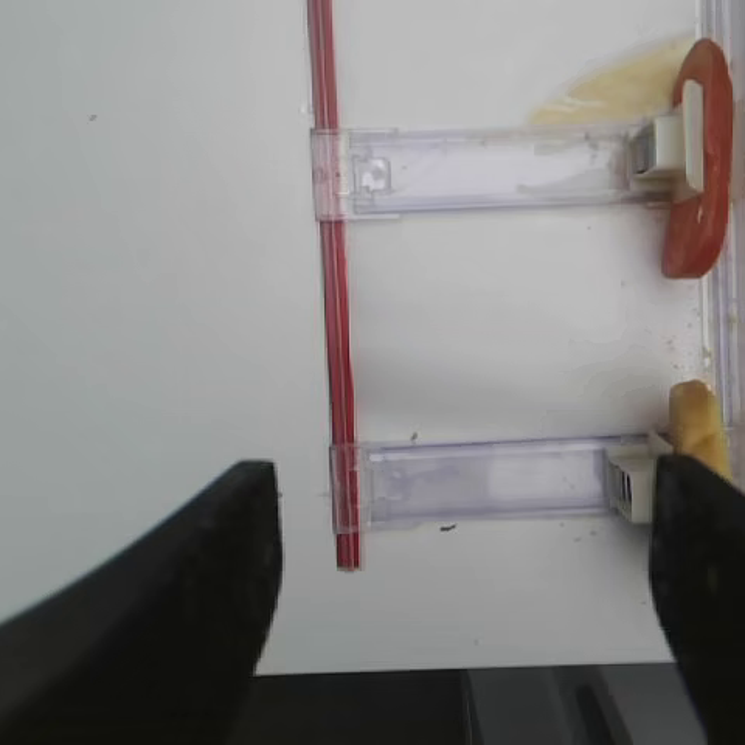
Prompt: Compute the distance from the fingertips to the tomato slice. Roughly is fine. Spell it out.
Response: One hundred ninety-nine millimetres

